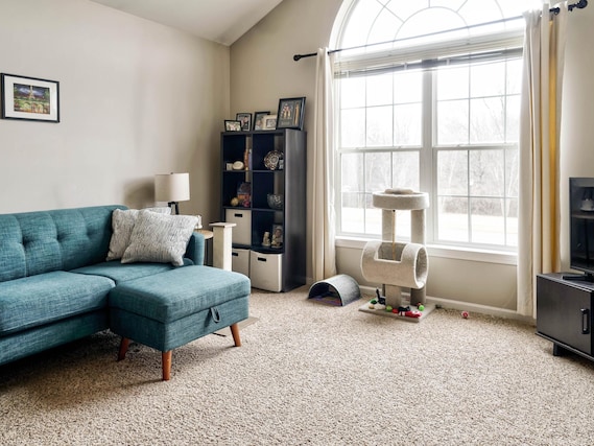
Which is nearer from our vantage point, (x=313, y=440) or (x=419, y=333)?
(x=313, y=440)

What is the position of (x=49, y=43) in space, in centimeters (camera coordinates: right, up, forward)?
(-178, 129, 334)

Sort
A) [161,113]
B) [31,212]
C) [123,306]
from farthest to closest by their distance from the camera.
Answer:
[161,113] → [31,212] → [123,306]

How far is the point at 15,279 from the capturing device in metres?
2.83

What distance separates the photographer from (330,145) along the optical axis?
4.25 m

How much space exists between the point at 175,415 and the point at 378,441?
0.91m

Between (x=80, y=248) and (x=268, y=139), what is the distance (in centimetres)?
208

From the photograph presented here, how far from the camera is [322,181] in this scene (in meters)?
4.28

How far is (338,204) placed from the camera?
4477 mm

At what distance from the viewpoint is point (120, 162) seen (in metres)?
3.88

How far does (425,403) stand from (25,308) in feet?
6.67

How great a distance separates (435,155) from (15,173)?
10.4 ft

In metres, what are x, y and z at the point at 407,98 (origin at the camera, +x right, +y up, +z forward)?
(0.95, 1.07, 4.03)

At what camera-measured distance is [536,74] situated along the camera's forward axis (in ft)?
10.5

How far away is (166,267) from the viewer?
10.4 ft

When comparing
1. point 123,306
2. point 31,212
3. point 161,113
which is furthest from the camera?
point 161,113

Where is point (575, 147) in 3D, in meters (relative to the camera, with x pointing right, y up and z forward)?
(1.90, 0.51, 3.21)

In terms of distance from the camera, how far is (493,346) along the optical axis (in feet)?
9.77

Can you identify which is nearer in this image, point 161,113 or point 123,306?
point 123,306

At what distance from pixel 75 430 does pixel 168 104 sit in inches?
119

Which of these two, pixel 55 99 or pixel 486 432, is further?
pixel 55 99

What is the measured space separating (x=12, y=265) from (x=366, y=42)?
336cm

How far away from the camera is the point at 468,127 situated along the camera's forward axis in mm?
3762
